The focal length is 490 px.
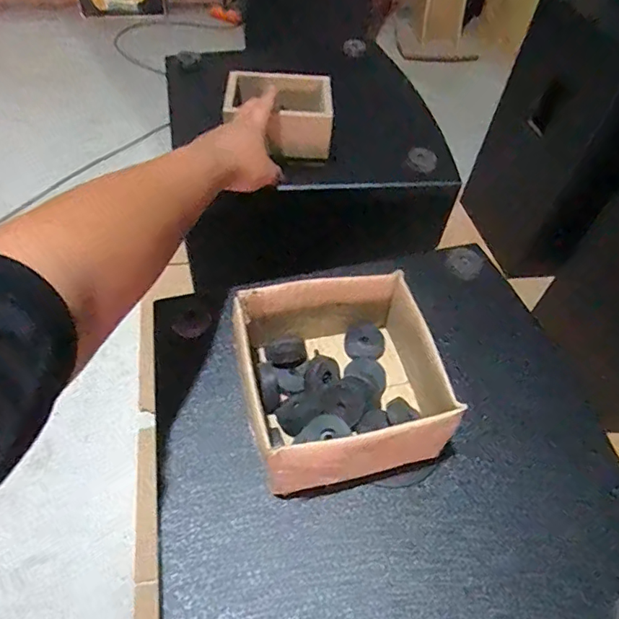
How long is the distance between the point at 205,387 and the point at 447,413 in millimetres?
219

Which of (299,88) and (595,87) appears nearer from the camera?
(299,88)

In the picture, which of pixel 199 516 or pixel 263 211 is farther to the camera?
pixel 263 211

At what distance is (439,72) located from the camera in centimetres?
219.2

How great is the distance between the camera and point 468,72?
218.4 centimetres

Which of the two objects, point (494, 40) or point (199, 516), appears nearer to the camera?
point (199, 516)

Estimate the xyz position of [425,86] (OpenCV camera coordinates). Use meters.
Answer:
(0.529, -1.017, 2.228)

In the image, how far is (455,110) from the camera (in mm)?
2288

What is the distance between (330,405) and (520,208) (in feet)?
3.736

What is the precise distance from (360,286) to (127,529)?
83.0cm

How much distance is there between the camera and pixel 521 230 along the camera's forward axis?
133.7 centimetres

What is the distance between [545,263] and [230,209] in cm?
94.6

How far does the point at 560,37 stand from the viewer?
3.809ft

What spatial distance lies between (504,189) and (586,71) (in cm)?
33.9

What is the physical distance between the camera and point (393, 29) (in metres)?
2.073

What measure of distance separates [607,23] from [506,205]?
46.5cm

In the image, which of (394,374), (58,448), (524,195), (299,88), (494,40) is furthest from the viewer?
(494,40)

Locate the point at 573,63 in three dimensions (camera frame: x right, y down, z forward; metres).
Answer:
(0.626, -0.585, 1.158)

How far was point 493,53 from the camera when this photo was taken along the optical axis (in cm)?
210.6

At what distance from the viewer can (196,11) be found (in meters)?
2.053

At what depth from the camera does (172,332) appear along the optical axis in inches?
19.05

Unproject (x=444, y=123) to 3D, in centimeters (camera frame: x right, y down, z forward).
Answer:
(64.6, -88.7, 232.9)

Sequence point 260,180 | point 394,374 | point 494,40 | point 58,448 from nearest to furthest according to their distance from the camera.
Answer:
point 394,374
point 260,180
point 58,448
point 494,40
